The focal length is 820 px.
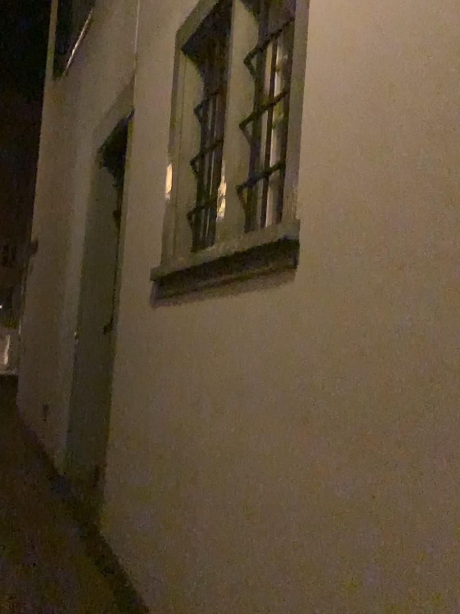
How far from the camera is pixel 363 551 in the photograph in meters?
2.08

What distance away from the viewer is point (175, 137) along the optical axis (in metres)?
4.49

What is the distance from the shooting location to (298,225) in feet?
8.74

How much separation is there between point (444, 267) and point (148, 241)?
309 cm

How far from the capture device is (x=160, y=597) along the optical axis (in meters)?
3.77

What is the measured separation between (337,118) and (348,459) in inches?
39.6

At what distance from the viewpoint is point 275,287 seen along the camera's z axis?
281 centimetres

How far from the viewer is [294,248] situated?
2.68 meters

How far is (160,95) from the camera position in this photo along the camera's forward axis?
4.78 meters

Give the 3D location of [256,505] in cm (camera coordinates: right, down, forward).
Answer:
(9, 67, 278)

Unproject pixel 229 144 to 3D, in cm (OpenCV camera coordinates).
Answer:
(0, -74, 371)

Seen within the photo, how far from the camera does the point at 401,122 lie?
6.85 feet

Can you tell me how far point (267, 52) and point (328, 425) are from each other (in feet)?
5.51

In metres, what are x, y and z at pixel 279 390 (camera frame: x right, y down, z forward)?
(0.16, 0.27, 2.69)

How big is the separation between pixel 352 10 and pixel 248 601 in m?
1.91

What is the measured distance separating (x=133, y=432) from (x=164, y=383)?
0.66m

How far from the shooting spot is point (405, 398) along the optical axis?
1970 millimetres
